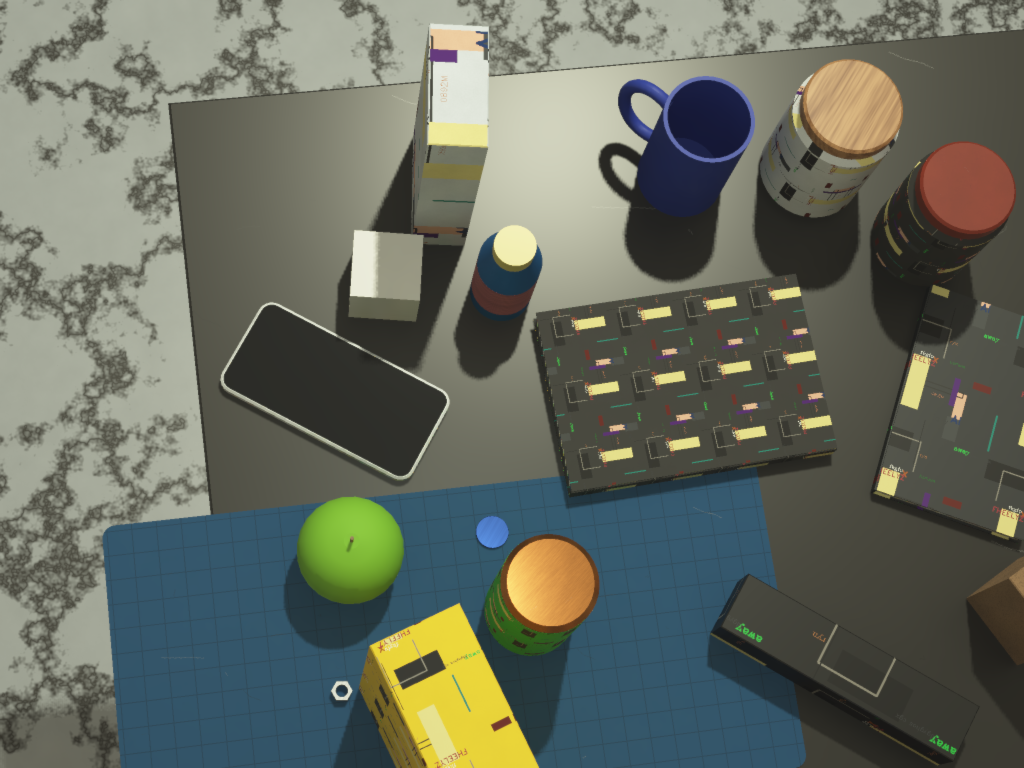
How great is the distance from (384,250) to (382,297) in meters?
0.036

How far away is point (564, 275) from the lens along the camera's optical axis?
56.17 inches

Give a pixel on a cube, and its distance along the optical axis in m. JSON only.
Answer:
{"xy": [386, 275], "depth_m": 1.359}

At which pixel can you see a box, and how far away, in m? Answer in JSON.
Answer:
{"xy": [845, 670], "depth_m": 1.329}

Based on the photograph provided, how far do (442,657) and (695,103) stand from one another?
0.499 m

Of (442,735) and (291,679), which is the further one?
(291,679)

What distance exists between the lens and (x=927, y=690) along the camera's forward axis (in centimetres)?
133.1

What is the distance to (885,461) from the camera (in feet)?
4.600

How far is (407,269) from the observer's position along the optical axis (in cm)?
136.2

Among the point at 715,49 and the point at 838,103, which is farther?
the point at 715,49

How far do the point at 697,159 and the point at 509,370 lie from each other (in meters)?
0.210

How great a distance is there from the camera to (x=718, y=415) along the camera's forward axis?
54.81 inches

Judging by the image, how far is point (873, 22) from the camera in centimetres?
254.5

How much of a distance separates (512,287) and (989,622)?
1.403 feet

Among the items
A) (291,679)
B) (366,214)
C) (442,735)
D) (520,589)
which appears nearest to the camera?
(442,735)

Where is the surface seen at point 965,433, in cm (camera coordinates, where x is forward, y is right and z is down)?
(141.5, 34.1, 3.7)

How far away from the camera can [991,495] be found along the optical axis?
140.4cm

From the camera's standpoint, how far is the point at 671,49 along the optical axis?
2501 mm

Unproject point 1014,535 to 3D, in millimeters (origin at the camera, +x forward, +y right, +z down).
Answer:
(1397, 373, 112)
